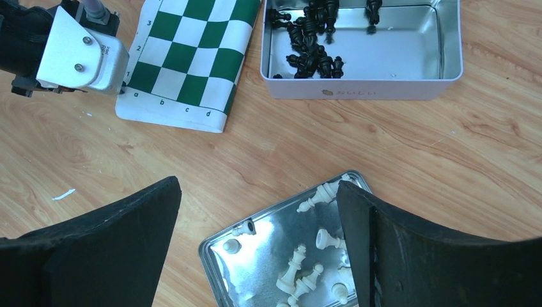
Query: Q: how far are the fingertips from the shallow metal tray at (243, 273)?
Result: 18.0cm away.
